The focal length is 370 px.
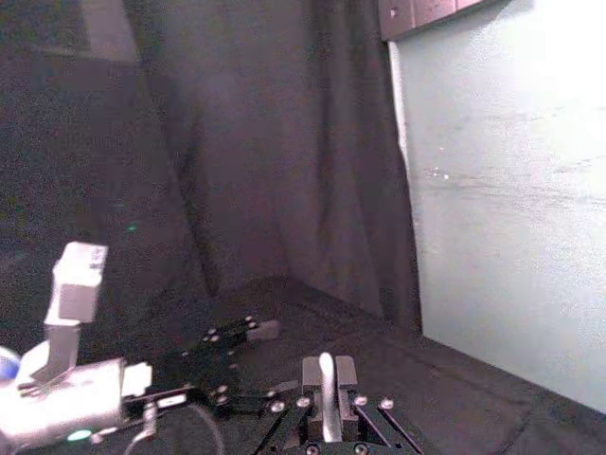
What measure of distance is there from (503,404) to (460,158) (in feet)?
1.64

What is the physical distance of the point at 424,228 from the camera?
88.4 cm

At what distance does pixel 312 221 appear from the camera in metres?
0.88

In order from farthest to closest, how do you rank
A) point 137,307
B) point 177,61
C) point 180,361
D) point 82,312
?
point 137,307 > point 177,61 > point 180,361 > point 82,312

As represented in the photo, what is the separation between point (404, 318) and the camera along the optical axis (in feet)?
3.05

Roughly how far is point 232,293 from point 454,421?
54.0 centimetres

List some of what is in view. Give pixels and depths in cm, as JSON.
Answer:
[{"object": "handle", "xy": [327, 392], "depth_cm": 14.3}]

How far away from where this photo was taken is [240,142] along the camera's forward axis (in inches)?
30.99

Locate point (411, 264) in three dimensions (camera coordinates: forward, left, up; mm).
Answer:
(892, -260, -89)

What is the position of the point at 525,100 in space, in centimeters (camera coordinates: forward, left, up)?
(63.1, -38.1, 21.8)

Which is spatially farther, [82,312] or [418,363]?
[418,363]

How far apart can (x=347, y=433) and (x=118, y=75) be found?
0.72 metres

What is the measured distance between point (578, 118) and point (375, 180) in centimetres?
39.3

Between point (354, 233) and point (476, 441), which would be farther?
point (354, 233)

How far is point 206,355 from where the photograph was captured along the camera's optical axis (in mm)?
364

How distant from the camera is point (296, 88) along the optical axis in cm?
80.0

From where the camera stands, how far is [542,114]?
617 millimetres

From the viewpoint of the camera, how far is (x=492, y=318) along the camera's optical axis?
2.612 ft
